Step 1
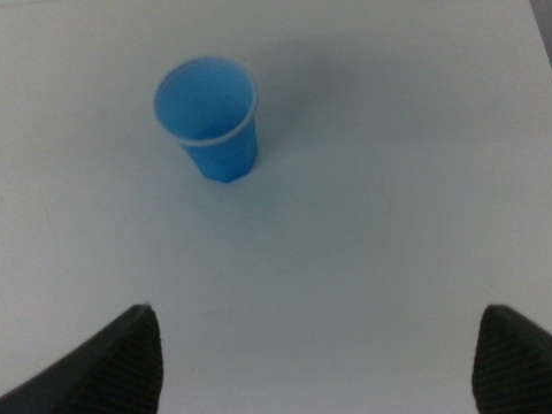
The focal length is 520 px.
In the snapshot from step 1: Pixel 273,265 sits 0.376m from the camera.
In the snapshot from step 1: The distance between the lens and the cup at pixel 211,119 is 0.386m.
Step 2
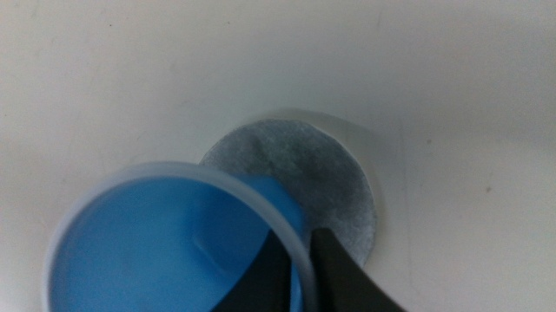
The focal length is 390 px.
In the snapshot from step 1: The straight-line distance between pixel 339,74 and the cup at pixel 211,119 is 0.133m.
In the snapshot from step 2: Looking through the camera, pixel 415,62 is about 0.161m away.
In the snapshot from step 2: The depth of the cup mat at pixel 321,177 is 0.159m.
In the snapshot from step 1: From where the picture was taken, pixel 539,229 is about 0.368m away.
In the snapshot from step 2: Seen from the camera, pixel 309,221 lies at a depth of 0.159m.
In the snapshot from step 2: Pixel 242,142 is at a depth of 0.168m.
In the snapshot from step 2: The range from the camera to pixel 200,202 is 0.173m.
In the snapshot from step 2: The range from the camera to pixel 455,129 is 0.156m.
